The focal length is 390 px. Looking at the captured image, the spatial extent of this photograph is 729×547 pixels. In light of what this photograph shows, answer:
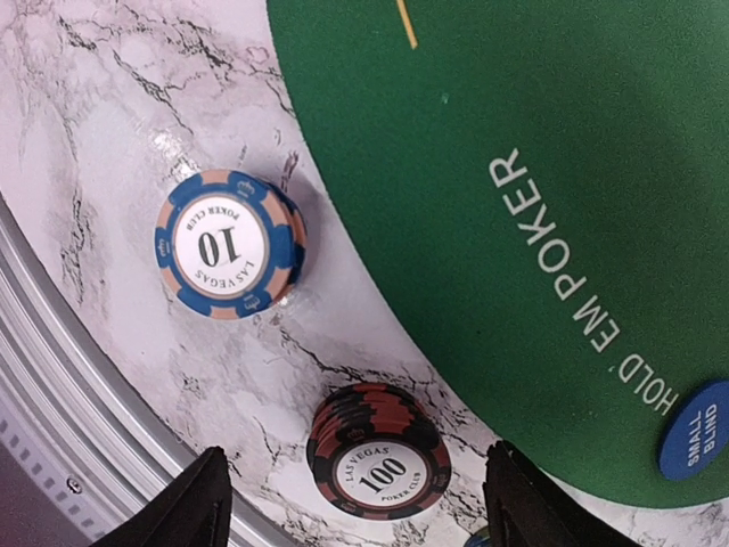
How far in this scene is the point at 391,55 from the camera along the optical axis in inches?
3.79

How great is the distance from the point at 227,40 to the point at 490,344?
12.1cm

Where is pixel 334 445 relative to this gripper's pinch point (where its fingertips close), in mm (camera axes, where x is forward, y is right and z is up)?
(6, -7, 4)

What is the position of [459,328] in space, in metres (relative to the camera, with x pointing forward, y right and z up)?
(0.111, 0.030, -0.017)

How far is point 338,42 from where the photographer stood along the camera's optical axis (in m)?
0.096

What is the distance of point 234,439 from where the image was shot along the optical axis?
0.425 ft

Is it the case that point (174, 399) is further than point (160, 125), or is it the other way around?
point (174, 399)

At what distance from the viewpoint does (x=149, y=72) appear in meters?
0.104

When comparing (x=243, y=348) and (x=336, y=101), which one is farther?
(x=243, y=348)

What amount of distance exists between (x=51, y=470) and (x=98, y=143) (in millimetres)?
177

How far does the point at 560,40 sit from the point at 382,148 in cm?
6.4

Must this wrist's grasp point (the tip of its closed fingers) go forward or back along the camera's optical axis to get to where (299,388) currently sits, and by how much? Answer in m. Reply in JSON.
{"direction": "forward", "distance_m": 0.029}

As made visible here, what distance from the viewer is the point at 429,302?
0.110m

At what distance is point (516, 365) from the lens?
112 millimetres

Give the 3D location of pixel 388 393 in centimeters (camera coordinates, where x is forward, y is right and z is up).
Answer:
(11.6, 1.0, -3.7)

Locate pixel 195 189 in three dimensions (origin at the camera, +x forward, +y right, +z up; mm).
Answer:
(94, -41, 21)

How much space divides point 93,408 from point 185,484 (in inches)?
3.99

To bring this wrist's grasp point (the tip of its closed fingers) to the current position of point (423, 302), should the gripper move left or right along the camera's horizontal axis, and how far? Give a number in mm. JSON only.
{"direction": "right", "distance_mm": 18}

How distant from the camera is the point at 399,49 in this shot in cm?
9.6

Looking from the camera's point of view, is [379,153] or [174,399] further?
[174,399]

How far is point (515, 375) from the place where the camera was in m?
0.113

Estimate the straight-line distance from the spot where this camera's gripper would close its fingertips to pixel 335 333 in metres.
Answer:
0.041

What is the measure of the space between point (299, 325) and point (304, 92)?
0.068 metres

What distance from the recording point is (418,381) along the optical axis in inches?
4.66

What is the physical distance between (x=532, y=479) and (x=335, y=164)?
0.092 meters
